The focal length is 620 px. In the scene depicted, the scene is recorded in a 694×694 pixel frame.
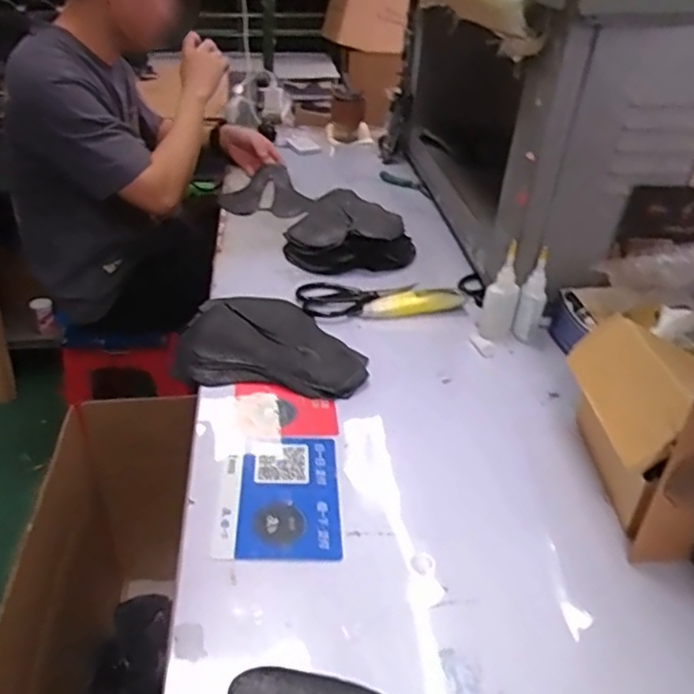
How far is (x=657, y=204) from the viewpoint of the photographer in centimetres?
81.0

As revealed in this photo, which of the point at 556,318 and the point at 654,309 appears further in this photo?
the point at 556,318

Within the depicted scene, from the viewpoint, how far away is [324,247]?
0.983m

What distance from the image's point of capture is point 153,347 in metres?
1.396

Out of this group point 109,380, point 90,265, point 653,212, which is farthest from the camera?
point 109,380

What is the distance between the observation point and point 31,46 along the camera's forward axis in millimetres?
1076

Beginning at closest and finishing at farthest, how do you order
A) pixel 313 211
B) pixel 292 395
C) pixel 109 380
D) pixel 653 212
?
pixel 292 395, pixel 653 212, pixel 313 211, pixel 109 380

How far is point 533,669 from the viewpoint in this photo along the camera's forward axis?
0.495 m

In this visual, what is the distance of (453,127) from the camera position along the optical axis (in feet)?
4.061

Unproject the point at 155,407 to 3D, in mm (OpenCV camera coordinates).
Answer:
(-370, 117, 1162)

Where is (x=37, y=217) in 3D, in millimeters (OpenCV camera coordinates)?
(-667, -279, 1278)

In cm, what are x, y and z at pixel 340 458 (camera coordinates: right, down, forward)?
(-0.8, 11.9, 66.1)

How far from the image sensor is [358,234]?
0.993 m

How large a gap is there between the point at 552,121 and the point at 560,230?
13.7 cm

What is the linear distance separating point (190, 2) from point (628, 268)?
3.151 ft

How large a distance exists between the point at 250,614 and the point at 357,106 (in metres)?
1.349

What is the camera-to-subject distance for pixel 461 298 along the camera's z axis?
0.922m

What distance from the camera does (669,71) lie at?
2.352ft

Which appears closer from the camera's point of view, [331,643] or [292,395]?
[331,643]

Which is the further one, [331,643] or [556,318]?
[556,318]

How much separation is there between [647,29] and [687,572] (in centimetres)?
55.6

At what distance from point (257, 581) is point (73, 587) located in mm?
729

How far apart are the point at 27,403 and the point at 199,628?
63.17 inches
